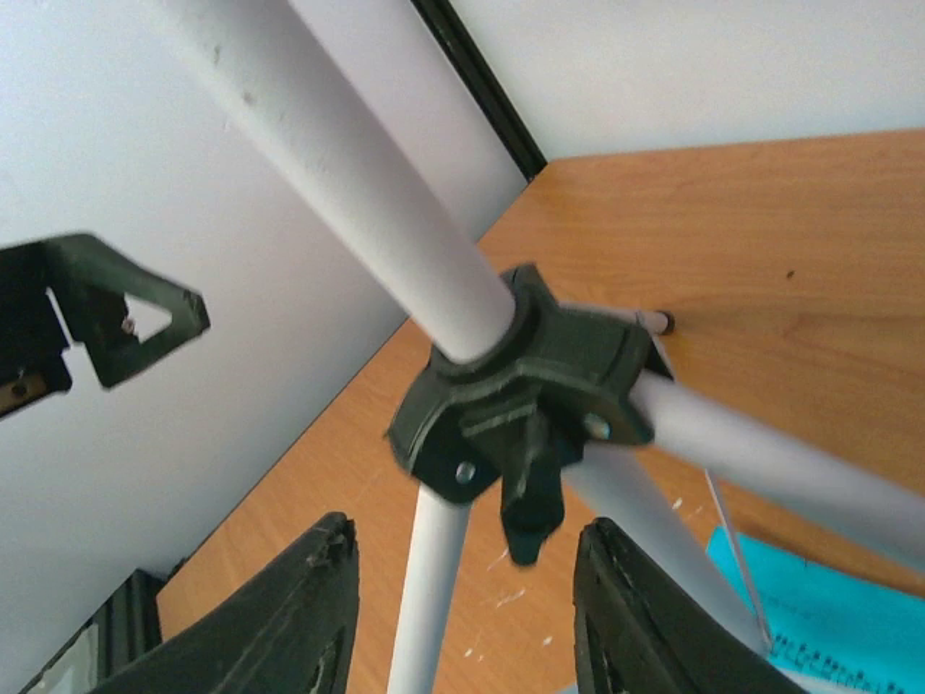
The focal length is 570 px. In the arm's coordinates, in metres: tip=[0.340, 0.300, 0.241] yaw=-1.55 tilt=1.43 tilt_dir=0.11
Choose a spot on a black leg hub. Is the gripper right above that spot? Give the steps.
Black leg hub: at (513, 383)
Going straight down, the gripper lands: below the picture
Offset right in the picture: about 0.013 m
Offset up in the picture: about 0.027 m
Picture right, in the arm's axes = (cos(yaw), sin(yaw)) = (cos(-1.55), sin(-1.55)) = (0.021, -1.000)
Picture up, in the arm's axes = (-sin(yaw), cos(yaw)) = (1.000, 0.021)
Move = offset right * picture right + offset up * picture up = 0.013 * (0.021, -1.000) + 0.027 * (1.000, 0.021) = (0.027, -0.012) m
New position = tip + move = (0.340, 0.300) + (0.027, -0.012) = (0.367, 0.288) m
Length of the move = sqrt(0.027^2 + (-0.012)^2) = 0.030 m
Lined up (within 0.02 m)? 0.030 >= 0.02, so no
